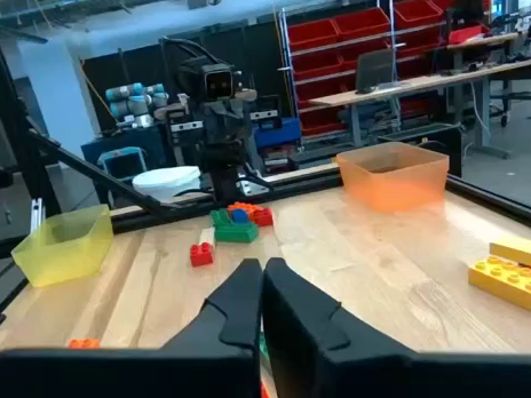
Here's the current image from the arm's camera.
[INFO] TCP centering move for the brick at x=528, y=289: 26 centimetres right and 13 centimetres down.
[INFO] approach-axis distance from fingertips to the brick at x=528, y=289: 19 centimetres.
